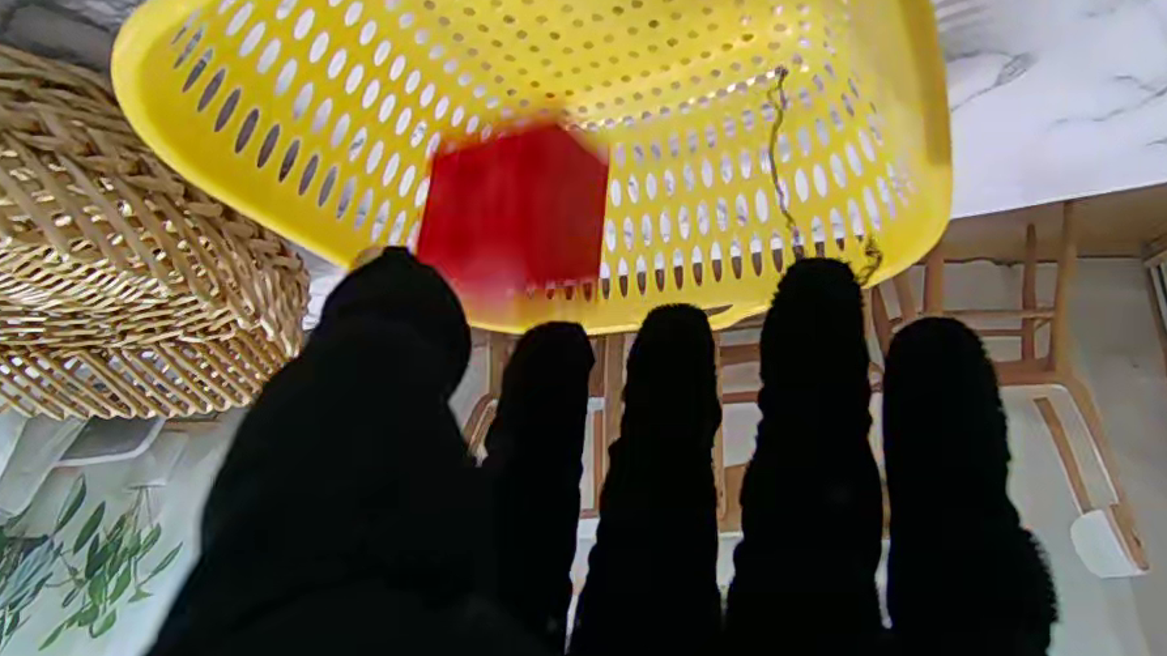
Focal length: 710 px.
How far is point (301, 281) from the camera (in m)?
0.301
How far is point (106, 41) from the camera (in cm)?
22.4
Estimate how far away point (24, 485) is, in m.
0.904
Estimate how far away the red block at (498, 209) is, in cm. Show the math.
Actual size ~ 5.6 cm
Endpoints: (425, 202), (603, 219)
Apparent size = sqrt((603 - 425)**2 + (219 - 202)**2) = 179 px
Distance = focal length * actual size / apparent size = 710 * 5.6 / 179 = 22.2 cm
